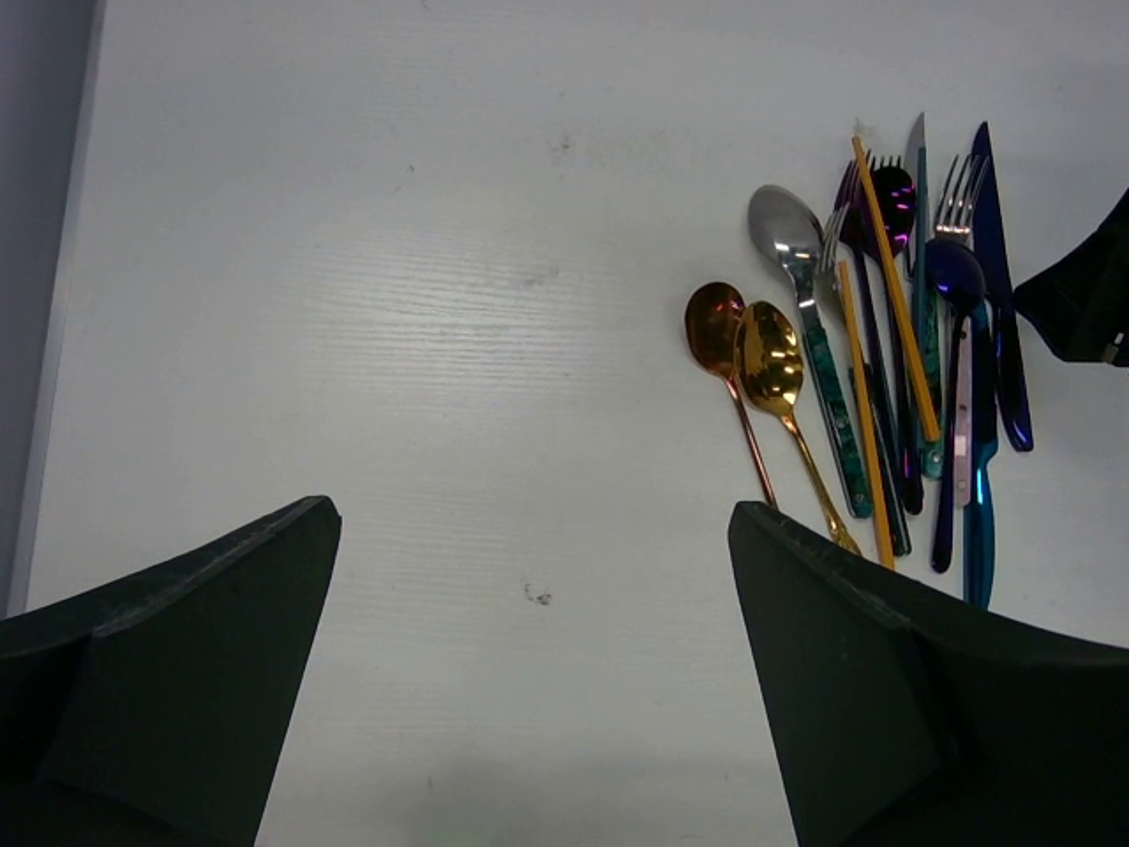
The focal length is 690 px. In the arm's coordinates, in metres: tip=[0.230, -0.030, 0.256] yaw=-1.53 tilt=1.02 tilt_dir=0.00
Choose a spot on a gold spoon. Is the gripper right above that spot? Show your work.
Gold spoon: pixel (771, 353)
Going straight down, the gripper lands at: (517, 524)
Offset right in the image ≈ 0.138 m
Offset up in the image ≈ 0.092 m
Image right, in the arm's axes = (cos(yaw), sin(yaw)) = (cos(-1.53), sin(-1.53)) = (0.041, -0.999)
Image up, in the arm's axes = (-sin(yaw), cos(yaw)) = (0.999, 0.041)
Move = offset right × image right + offset up × image up = 0.138 × (0.041, -0.999) + 0.092 × (0.999, 0.041) = (0.098, -0.134) m
New position = tip + move = (0.230, -0.030) + (0.098, -0.134) = (0.328, -0.164) m
Distance to move = √(0.098² + (-0.134)²) = 0.166 m
Lined up (within 0.02 m)? 0.166 ≥ 0.02, so no
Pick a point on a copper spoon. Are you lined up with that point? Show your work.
Copper spoon: pixel (715, 325)
Going straight down, the gripper lands at: (517, 524)
Offset right in the image ≈ 0.109 m
Offset up in the image ≈ 0.110 m
Image right, in the arm's axes = (cos(yaw), sin(yaw)) = (cos(-1.53), sin(-1.53)) = (0.041, -0.999)
Image up, in the arm's axes = (-sin(yaw), cos(yaw)) = (0.999, 0.041)
Move = offset right × image right + offset up × image up = 0.109 × (0.041, -0.999) + 0.110 × (0.999, 0.041) = (0.114, -0.104) m
New position = tip + move = (0.230, -0.030) + (0.114, -0.104) = (0.344, -0.134) m
Distance to move = √(0.114² + (-0.104)²) = 0.154 m
Lined up (within 0.02 m)? 0.154 ≥ 0.02, so no
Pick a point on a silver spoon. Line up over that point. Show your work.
Silver spoon: pixel (785, 232)
Going straight down, the gripper lands at: (517, 524)
Offset right in the image ≈ 0.158 m
Offset up in the image ≈ 0.174 m
Image right, in the arm's axes = (cos(yaw), sin(yaw)) = (cos(-1.53), sin(-1.53)) = (0.041, -0.999)
Image up, in the arm's axes = (-sin(yaw), cos(yaw)) = (0.999, 0.041)
Move = offset right × image right + offset up × image up = 0.158 × (0.041, -0.999) + 0.174 × (0.999, 0.041) = (0.180, -0.151) m
New position = tip + move = (0.230, -0.030) + (0.180, -0.151) = (0.410, -0.181) m
Distance to move = √(0.180² + (-0.151)²) = 0.235 m
Lined up before moving (within 0.02 m)? 0.235 ≥ 0.02, so no
